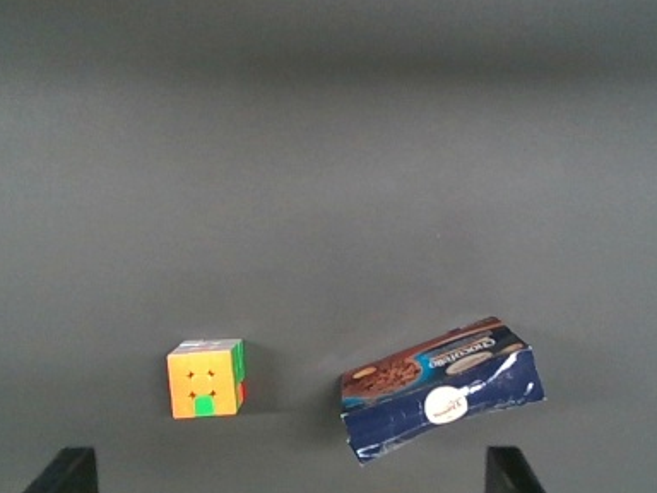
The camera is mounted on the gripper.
What is the distance between the camera and point (82, 286) (centimeters)? Leave out the unit.
=> 63.2
What depth does the camera see point (71, 296) at (centimeters)? Leave out the unit.
=> 63.3
Depth to point (279, 14), please. (in centimeters) Leave out the unit.
=> 61.2
Measure point (71, 296) to point (82, 286), straight line. (in centimeters) Leave out the unit.
=> 1.5
Calculate the distance from point (490, 173) to point (141, 0). (in centimeters) Leave out the unit.
=> 35.5
What's the range from the camera to point (490, 173) (centimeters)? Leave out the unit.
=> 62.1
What's the spatial distance between point (279, 14) and point (476, 225) (centimeters)? Leave out the unit.
=> 26.4
